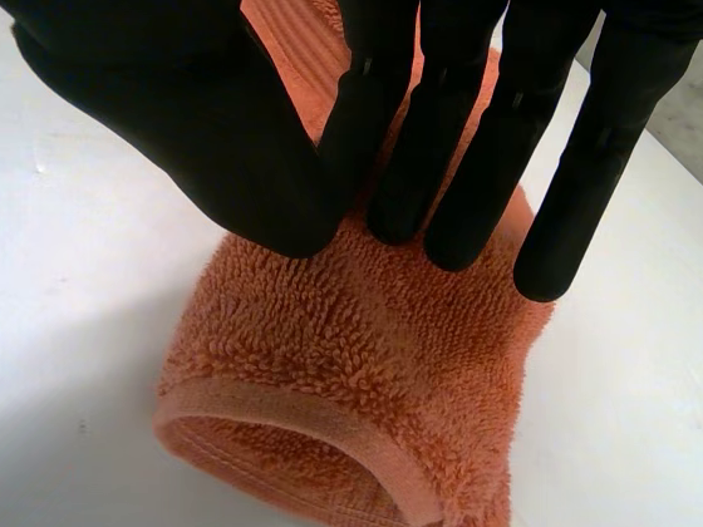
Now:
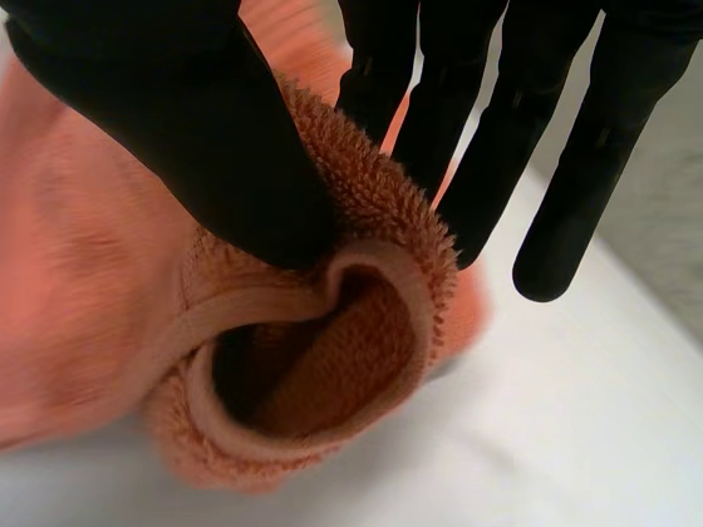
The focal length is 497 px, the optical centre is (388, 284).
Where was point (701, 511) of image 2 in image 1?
[667, 320]
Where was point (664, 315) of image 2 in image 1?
[668, 143]
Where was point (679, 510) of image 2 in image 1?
[642, 318]
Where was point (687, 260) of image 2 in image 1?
[696, 77]
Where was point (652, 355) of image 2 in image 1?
[642, 180]
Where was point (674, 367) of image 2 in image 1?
[669, 192]
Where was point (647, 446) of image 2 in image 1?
[616, 262]
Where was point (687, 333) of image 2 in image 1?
[692, 160]
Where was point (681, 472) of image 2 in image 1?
[651, 286]
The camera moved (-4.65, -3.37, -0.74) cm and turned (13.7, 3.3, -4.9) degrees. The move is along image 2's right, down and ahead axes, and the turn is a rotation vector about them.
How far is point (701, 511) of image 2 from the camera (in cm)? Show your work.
Match in image 1: (667, 320)
Lens distortion: small
With the camera's turn undone = (667, 320) rotated by (-13.7, -3.3, 4.9) degrees = (635, 464)
Disparity in x = 635 - 701 = -66 px
Pixels from centre = 635 - 388 = 247 px
Depth = (focal length * move right - pixels from centre * move ahead) / disparity = (497 * (-4.65) - 247 * (-0.74)) / (-66) = (-2311.05 - (-182.78)) / (-66) = -2128.27 / (-66) = 32.2 cm
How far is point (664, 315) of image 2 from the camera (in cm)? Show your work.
Match in image 1: (668, 143)
Lens distortion: small
With the camera's turn undone = (668, 143) rotated by (-13.7, -3.3, 4.9) degrees = (629, 289)
Disparity in x = 629 - 664 = -35 px
Pixels from centre = 629 - 388 = 241 px
Depth = (focal length * move right - pixels from centre * move ahead) / disparity = (497 * (-4.65) - 241 * (-0.74)) / (-35) = (-2311.05 - (-178.34)) / (-35) = -2132.71 / (-35) = 60.9 cm
